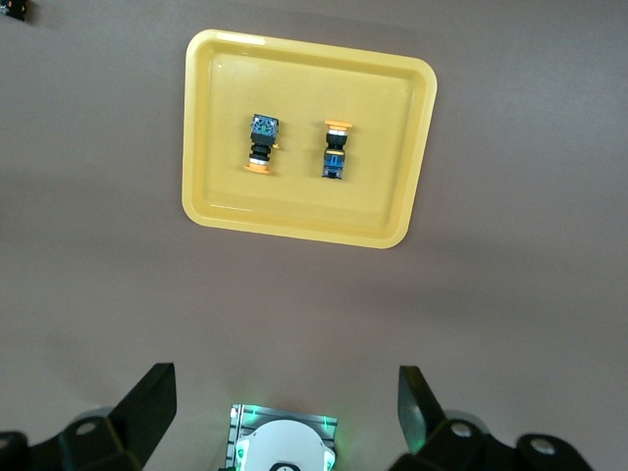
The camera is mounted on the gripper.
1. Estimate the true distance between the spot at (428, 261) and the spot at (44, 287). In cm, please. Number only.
63.3
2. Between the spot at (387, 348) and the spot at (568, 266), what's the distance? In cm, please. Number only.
32.2
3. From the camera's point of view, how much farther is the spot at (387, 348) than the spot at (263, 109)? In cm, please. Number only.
11.3
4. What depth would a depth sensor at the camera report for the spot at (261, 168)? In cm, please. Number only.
53.7
